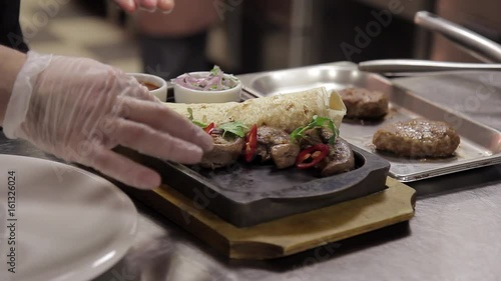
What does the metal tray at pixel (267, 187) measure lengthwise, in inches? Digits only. 9.7
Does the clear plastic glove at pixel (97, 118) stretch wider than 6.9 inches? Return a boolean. false
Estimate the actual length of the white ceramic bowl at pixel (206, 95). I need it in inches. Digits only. 2.8
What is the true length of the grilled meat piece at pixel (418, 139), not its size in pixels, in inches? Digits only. 3.5
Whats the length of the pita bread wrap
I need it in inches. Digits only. 6.9
